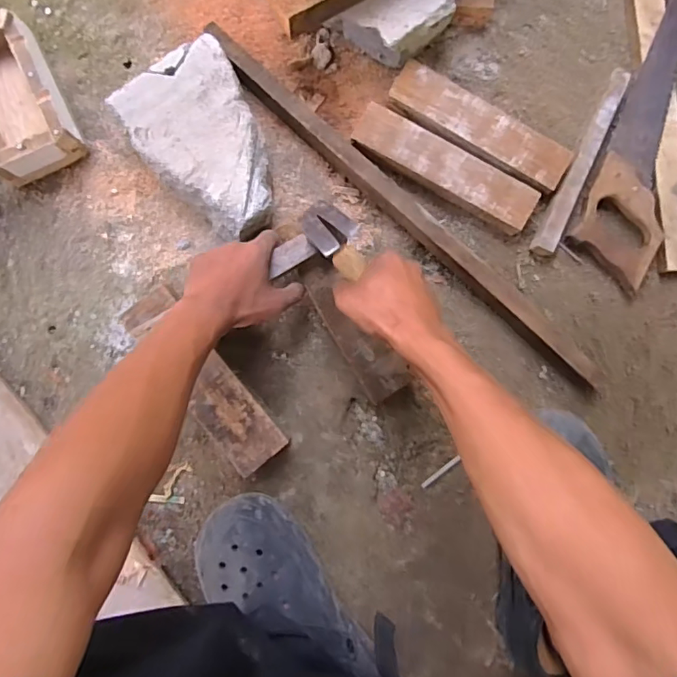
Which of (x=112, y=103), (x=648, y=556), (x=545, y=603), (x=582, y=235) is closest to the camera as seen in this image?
(x=648, y=556)

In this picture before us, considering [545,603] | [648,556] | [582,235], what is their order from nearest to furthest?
[648,556] < [545,603] < [582,235]

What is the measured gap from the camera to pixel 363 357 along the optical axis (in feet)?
1.83

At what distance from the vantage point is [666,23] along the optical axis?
58.9cm

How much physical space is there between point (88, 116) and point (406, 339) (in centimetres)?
48.2

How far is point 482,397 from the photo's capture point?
356 mm

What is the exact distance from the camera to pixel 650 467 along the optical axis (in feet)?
2.00

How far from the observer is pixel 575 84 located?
61.4cm

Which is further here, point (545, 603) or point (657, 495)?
point (657, 495)

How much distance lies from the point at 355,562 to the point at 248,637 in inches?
6.63

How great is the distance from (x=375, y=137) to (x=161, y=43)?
11.39 inches

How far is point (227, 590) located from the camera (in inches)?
21.05

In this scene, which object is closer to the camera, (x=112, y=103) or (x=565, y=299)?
(x=112, y=103)

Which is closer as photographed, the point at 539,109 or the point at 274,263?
the point at 274,263

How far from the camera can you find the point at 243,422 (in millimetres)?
554

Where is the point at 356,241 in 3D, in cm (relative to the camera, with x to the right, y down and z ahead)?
(2.1, -11.8, 60.9)

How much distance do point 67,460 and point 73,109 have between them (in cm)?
49.9

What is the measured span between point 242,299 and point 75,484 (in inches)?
9.63

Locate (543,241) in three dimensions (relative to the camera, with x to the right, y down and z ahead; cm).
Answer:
(23.5, -11.4, 58.3)

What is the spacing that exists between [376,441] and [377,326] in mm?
222

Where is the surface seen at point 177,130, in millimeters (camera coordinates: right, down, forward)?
(-170, -220, 524)

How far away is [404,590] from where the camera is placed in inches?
23.47

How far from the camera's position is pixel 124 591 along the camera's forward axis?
56.7 centimetres
